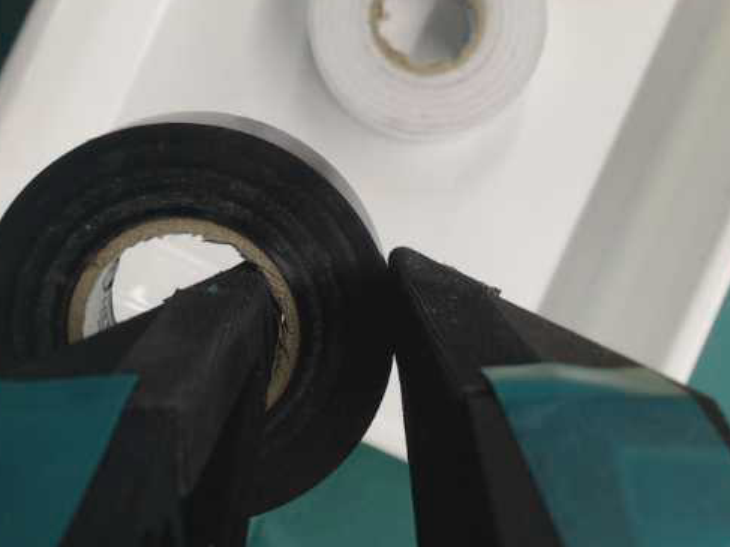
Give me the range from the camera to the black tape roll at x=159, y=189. 5.6 in
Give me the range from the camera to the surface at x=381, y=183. 12.8 in
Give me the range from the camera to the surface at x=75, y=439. 3.3 in
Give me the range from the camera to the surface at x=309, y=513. 12.7 in
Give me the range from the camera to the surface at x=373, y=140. 12.8 in
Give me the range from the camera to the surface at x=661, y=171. 12.7 in
